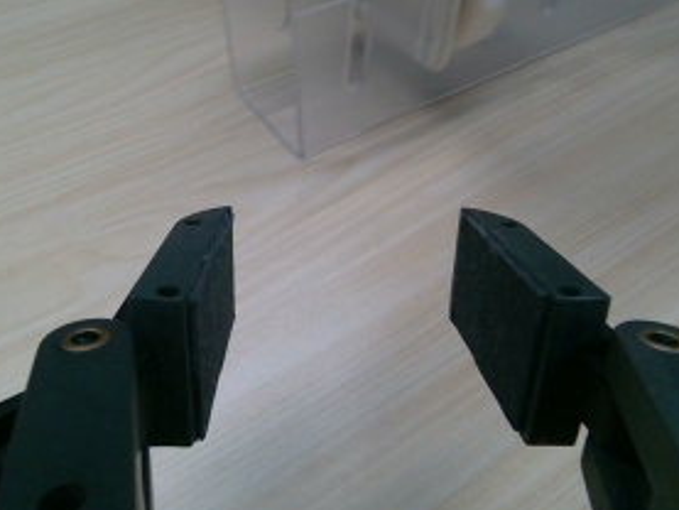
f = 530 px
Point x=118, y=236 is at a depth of 0.211m.
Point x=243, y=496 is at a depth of 0.151m.
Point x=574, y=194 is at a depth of 0.229m.
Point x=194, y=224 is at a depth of 0.102m.
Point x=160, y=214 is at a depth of 0.219m.
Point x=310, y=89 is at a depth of 0.212m.
